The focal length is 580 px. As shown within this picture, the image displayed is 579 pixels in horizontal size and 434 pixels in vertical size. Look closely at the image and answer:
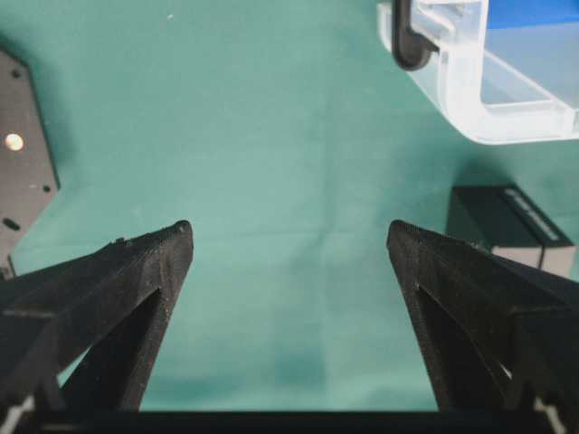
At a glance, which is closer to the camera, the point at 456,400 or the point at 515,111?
the point at 456,400

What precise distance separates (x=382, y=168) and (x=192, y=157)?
0.450ft

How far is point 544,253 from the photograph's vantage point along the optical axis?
356 mm

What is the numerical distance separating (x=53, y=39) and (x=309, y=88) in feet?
0.552

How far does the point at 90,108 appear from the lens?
1.271 feet

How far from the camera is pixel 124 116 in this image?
0.392 m

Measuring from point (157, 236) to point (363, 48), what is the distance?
27.5 cm

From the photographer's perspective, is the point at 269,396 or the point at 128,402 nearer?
the point at 128,402

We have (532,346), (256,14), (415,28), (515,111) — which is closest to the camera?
(532,346)

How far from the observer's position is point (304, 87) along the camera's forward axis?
1.275 feet

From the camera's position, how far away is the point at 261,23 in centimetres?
36.8

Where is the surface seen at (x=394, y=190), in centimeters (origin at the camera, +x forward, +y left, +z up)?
(42.8, -8.5, 1.7)

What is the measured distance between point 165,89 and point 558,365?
33.7 cm

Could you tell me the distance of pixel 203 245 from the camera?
0.441 metres

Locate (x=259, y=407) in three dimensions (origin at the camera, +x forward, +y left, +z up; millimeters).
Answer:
(522, 19, -177)

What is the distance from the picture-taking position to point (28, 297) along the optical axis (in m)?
0.100

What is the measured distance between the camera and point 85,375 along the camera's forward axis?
12.7 cm
